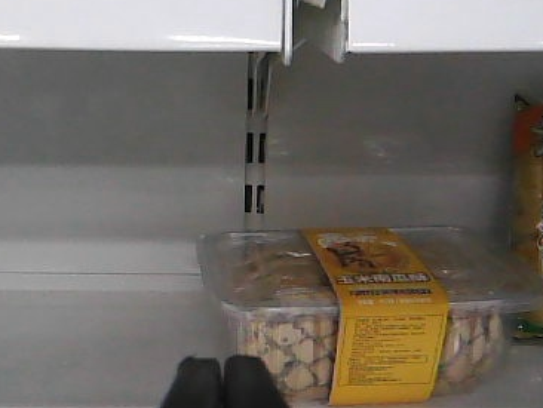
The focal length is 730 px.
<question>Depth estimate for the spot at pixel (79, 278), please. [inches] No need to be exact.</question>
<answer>27 in</answer>
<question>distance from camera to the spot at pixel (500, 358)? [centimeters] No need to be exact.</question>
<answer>54 cm</answer>
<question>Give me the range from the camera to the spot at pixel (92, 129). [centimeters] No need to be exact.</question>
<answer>66 cm</answer>
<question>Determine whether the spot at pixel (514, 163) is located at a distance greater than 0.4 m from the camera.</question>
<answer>yes</answer>
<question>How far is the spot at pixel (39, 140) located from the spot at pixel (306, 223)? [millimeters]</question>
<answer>257 mm</answer>
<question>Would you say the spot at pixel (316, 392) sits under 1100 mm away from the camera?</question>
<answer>yes</answer>
